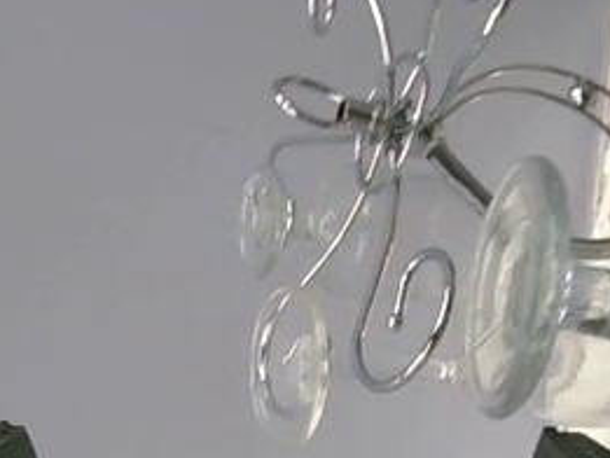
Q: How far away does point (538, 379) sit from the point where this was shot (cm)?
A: around 18.9 cm
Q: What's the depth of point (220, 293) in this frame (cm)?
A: around 67.0 cm
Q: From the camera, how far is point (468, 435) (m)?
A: around 0.730 m
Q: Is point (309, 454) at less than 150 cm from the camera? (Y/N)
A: Y
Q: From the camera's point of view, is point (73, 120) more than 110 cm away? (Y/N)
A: N
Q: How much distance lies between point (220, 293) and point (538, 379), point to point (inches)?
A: around 19.5 in
